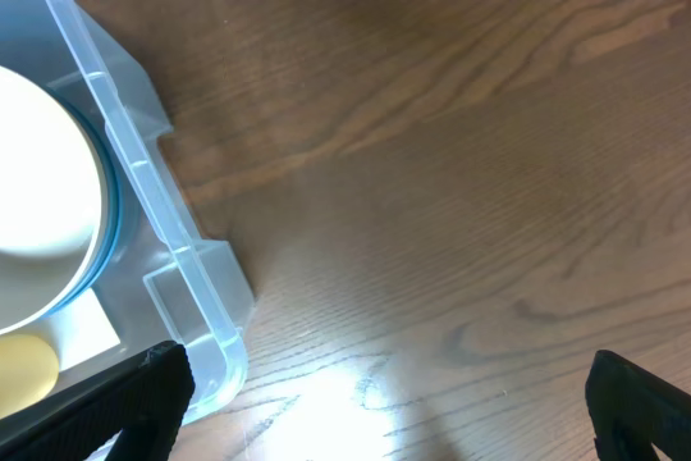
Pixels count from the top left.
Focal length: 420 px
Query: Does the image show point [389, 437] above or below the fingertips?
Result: below
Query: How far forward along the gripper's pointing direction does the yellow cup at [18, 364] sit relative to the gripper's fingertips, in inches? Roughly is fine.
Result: 6in
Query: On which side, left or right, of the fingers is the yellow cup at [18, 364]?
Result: left
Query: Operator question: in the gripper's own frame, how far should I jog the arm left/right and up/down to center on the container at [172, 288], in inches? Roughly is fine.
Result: left: 7in; down: 5in
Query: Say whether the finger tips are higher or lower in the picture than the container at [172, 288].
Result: lower
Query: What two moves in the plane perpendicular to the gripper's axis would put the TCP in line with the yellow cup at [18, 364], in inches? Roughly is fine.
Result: left: 10in; down: 6in
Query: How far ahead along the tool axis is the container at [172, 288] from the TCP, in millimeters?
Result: 219mm
